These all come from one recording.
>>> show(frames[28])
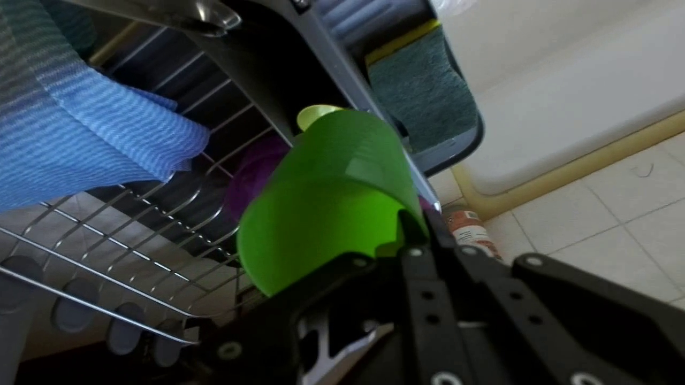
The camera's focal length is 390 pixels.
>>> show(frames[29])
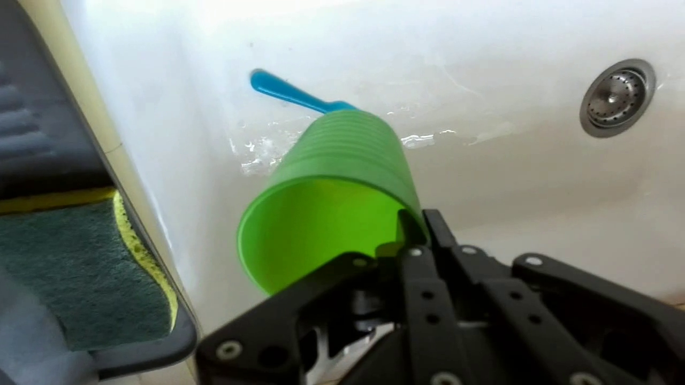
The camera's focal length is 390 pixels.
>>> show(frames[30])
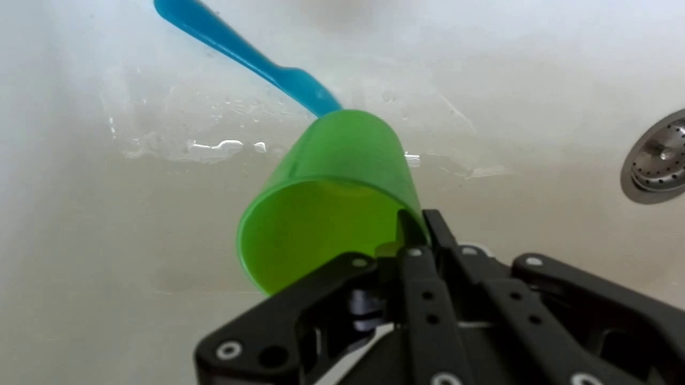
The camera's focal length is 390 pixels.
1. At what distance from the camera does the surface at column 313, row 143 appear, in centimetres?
16.8 cm
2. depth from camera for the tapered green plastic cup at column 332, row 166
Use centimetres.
14.4 cm
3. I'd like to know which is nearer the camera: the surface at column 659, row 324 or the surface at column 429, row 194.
the surface at column 659, row 324
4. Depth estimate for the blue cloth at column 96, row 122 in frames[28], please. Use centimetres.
27.5 cm
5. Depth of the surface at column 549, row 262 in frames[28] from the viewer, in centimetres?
11.9 cm
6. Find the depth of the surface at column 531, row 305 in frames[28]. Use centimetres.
9.4 cm
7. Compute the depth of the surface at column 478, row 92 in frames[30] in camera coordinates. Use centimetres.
33.1 cm
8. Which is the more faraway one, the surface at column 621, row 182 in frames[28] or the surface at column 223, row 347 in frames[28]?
the surface at column 621, row 182 in frames[28]
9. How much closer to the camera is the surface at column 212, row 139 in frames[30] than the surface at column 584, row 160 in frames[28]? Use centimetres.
26.2 cm
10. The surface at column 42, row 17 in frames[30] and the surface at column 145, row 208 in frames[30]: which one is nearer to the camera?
the surface at column 42, row 17 in frames[30]
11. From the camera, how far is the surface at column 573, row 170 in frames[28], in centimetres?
58.7 cm
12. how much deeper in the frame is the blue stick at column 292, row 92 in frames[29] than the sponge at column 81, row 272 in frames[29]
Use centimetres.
20.4 cm
